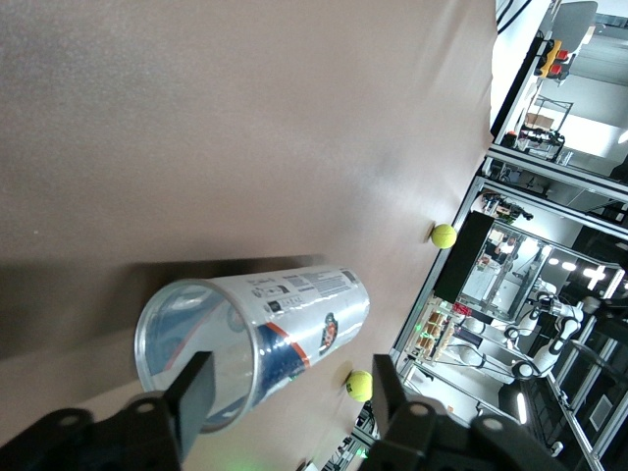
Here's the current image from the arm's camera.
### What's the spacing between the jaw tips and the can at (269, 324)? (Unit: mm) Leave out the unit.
36

